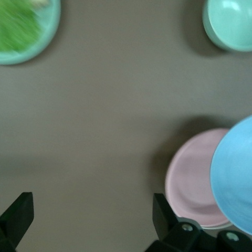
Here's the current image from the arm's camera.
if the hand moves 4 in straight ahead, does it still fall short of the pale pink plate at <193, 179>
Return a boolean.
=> true
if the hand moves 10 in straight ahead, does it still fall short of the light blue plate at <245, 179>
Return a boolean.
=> false
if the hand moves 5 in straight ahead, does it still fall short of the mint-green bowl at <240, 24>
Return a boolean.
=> true
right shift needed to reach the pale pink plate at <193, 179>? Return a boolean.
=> true
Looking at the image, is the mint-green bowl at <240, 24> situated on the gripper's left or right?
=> right
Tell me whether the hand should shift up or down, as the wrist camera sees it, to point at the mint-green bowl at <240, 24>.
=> up
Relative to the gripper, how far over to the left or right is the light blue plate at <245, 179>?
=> right by 10.6 in
